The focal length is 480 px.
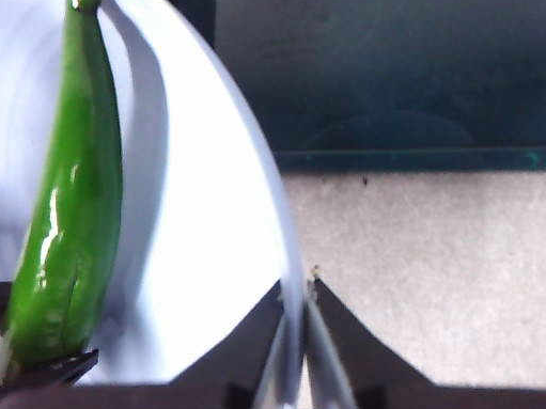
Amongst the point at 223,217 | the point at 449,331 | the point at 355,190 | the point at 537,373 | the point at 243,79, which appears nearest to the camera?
the point at 223,217

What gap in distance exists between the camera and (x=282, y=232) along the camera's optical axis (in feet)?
0.37

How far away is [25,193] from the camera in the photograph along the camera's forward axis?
214 mm

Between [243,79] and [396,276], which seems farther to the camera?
[243,79]

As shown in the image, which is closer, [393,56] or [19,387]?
[19,387]

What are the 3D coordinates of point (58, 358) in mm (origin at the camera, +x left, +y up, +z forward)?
(82, -59, 190)

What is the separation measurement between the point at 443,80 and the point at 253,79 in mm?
113

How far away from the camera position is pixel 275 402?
101mm

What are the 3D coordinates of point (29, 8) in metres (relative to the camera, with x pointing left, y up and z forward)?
(0.084, 0.068, 0.171)

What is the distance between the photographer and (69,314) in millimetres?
177

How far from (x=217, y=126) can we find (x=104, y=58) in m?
0.05

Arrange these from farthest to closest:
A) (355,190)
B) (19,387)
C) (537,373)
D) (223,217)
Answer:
(355,190) > (537,373) > (19,387) > (223,217)

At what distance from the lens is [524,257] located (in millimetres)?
205

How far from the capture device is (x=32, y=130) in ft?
0.67

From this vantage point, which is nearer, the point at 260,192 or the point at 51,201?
the point at 260,192

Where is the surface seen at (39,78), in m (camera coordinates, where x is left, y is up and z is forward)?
(0.091, 0.049, 0.193)

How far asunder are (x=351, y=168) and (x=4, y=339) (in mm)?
170

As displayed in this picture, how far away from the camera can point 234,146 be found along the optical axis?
137 mm

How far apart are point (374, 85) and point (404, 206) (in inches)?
2.49

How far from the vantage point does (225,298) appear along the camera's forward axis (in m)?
0.15

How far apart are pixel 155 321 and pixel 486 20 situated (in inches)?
7.45

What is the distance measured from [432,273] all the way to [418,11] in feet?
0.42

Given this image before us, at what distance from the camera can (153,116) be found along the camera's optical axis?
162 millimetres
